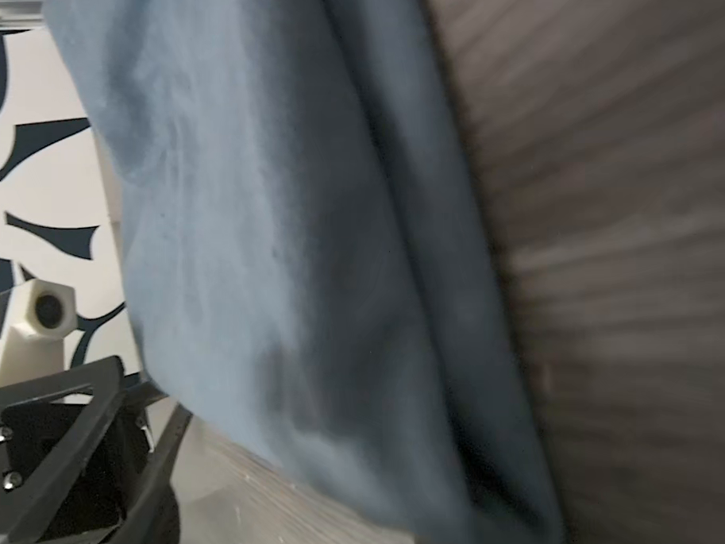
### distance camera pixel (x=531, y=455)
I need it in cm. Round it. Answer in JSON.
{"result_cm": 8}

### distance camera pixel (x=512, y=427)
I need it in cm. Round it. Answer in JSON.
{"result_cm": 8}

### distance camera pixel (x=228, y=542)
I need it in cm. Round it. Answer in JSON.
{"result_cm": 29}

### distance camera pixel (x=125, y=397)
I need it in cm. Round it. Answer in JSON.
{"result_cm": 23}

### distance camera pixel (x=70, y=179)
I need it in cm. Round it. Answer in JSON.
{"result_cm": 66}

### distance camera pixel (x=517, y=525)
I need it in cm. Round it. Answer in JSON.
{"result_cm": 8}

